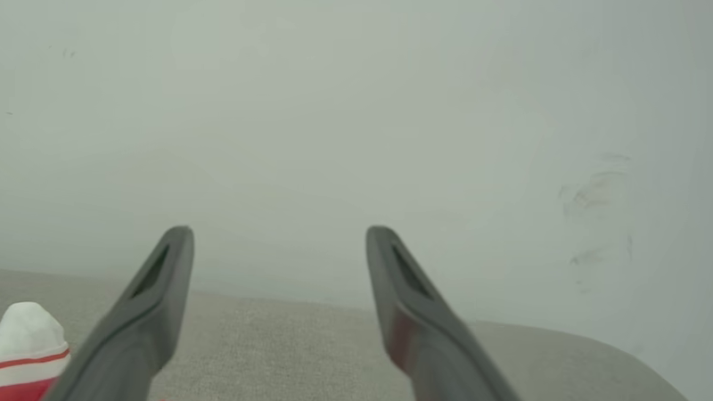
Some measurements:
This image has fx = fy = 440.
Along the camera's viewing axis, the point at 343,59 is 23.3 inches out.
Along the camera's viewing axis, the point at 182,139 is 23.8 inches out.
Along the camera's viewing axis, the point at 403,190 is 25.4 inches out.
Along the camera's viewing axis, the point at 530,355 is 17.8 inches out.
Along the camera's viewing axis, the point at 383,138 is 24.6 inches out.
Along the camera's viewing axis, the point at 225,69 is 22.9 inches out.
